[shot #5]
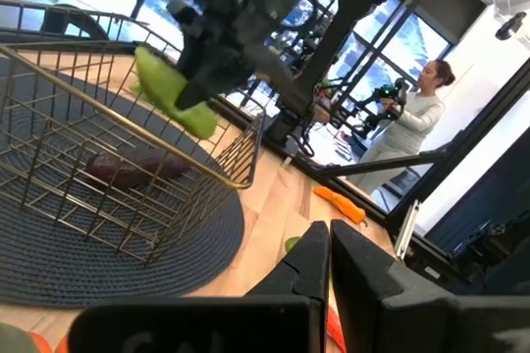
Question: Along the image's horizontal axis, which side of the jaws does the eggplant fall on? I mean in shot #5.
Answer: left

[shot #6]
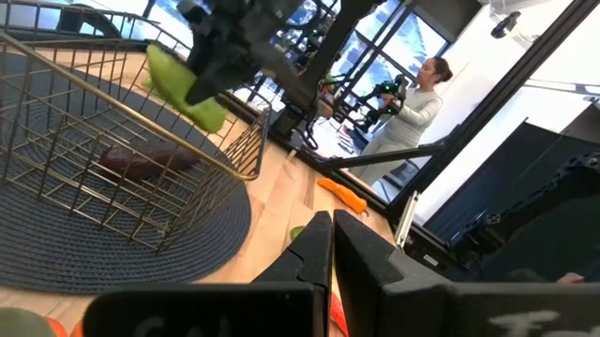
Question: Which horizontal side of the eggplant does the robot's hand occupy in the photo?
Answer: right

